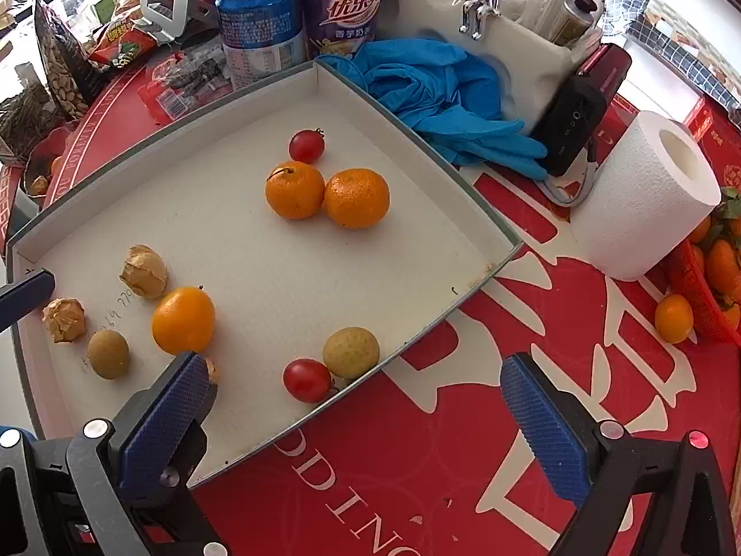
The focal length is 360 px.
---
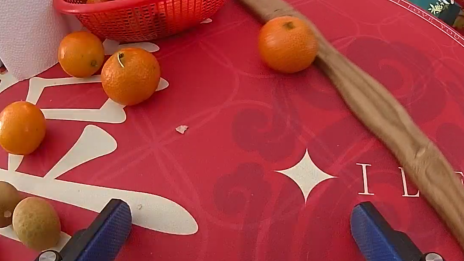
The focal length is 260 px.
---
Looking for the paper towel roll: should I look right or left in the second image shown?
Left.

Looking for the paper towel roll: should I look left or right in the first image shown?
Right.

